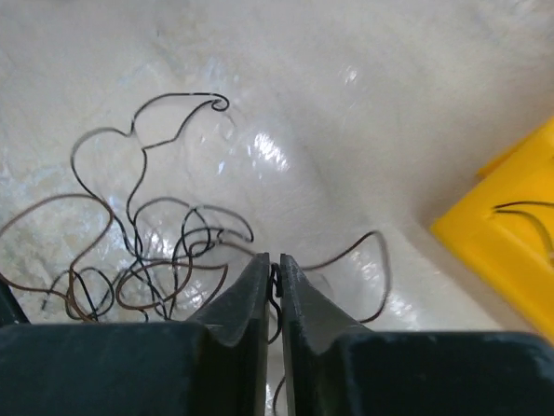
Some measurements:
The estimated depth of the spot at pixel (292,213) from the camera is 0.213 m.
The real-world distance between the spot at pixel (226,23) and the spot at pixel (23,118) is approximately 0.146 m.
In this image, the depth of the spot at pixel (226,23) is roughly 0.243 m.
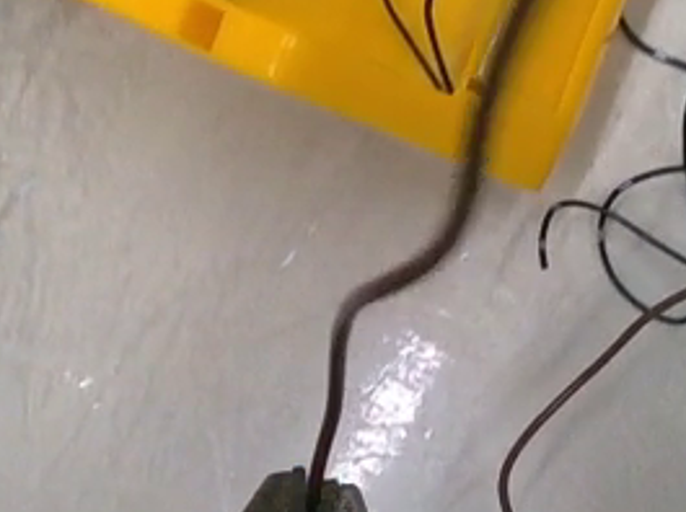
The estimated depth of the spot at pixel (252,29) from the camera is 0.164 m.
The real-world distance between the spot at pixel (640,166) and the spot at pixel (317,391) is approximately 0.091 m.
In this image, the depth of the spot at pixel (50,435) is roughly 0.262 m.
